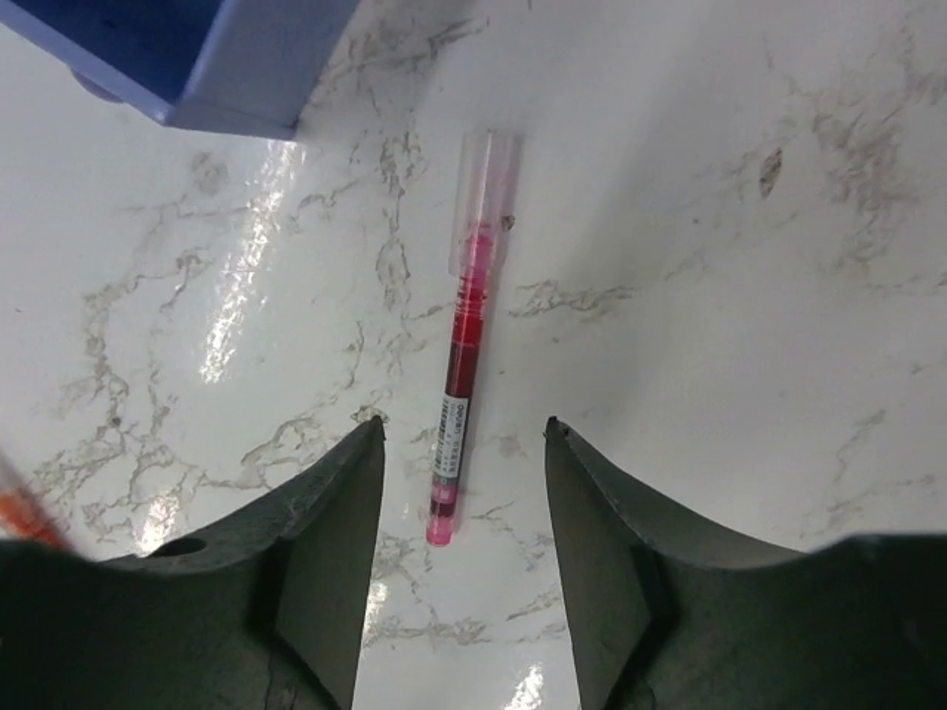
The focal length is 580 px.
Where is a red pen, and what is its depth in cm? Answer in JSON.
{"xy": [489, 151], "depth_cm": 17.7}
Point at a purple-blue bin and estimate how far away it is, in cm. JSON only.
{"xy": [201, 65], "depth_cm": 10.8}
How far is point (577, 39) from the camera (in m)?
0.17
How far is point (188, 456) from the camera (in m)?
0.21
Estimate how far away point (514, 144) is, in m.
0.18
